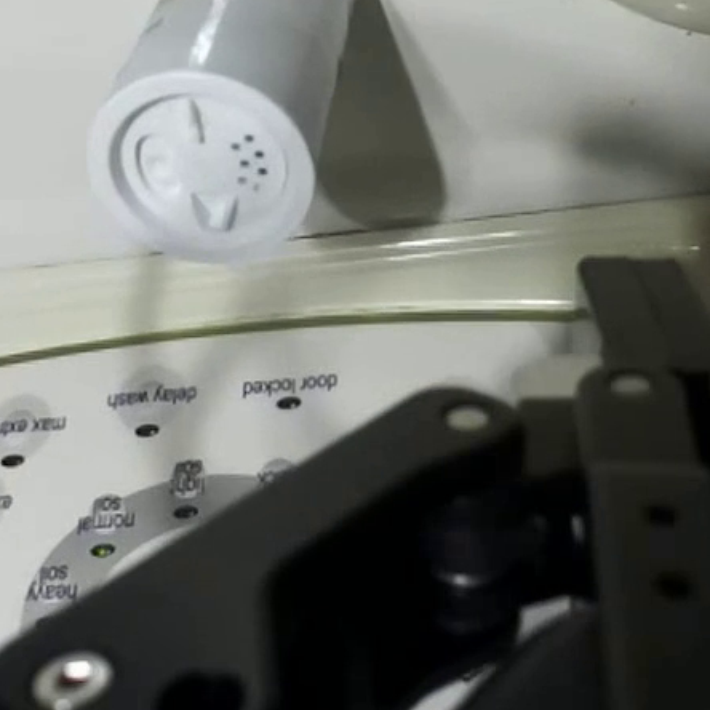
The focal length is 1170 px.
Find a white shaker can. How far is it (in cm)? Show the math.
Location: (208, 125)
Opposite edges: (134, 49), (331, 91)
Apparent size = sqrt((331 - 134)**2 + (91 - 49)**2) = 201 px
Real size ~ 3.6 cm
Distance from the camera = focal length * real size / apparent size = 1170 * 3.6 / 201 = 21.0 cm
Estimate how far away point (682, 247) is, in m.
0.31
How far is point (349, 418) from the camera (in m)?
0.29
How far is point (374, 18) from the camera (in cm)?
28.8
